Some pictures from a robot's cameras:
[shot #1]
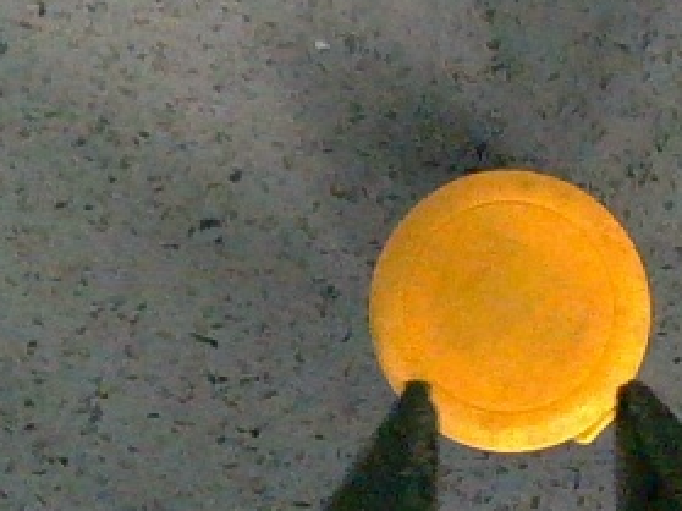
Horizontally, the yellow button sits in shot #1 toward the right.
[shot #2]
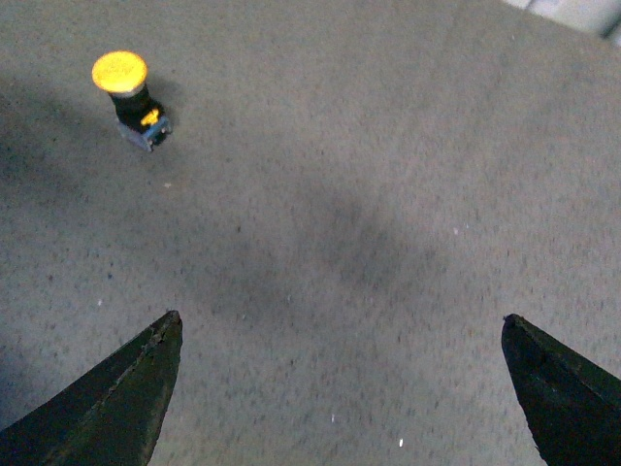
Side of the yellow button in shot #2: left.
